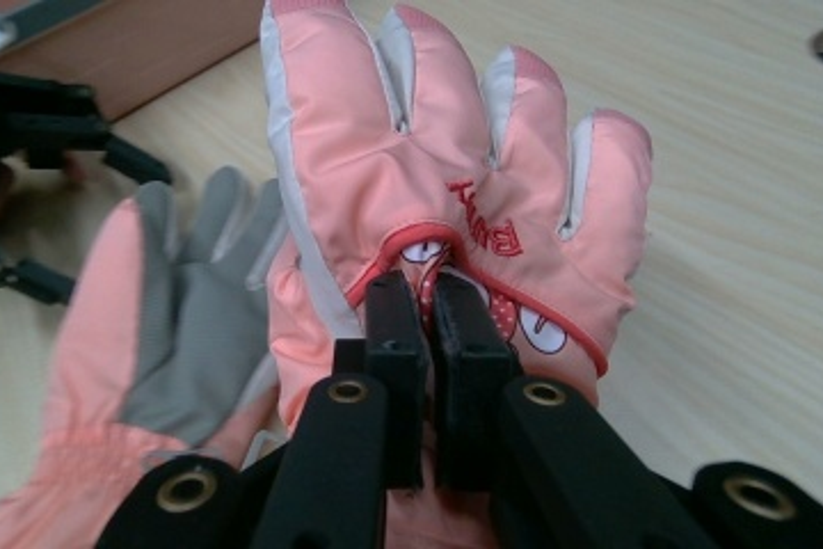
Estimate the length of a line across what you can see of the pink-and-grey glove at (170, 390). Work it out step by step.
True span ≈ 9.5 cm
Opposite edges: (57, 336), (255, 432)
Apparent span = √((255 - 57)² + (432 - 336)²) = 220 px
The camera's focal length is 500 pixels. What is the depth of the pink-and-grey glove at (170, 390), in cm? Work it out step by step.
Depth = focal length × true span / apparent span = 500 × 9.5 / 220 = 21.6 cm
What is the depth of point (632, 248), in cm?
11.6
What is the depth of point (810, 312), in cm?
20.2
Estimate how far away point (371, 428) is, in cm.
6.2
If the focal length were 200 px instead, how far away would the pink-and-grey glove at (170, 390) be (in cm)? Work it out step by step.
Depth = focal length × true span / apparent span = 200 × 9.5 / 220 = 8.6 cm
